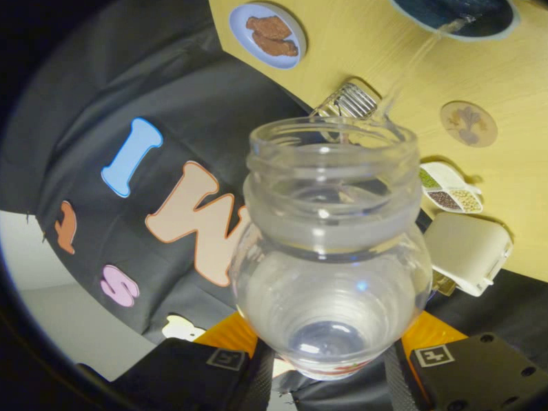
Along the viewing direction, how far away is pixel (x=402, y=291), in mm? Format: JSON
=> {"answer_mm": 69}
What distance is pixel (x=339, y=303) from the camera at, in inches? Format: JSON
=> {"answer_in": 2.7}
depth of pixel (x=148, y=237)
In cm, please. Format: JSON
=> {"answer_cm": 71.6}
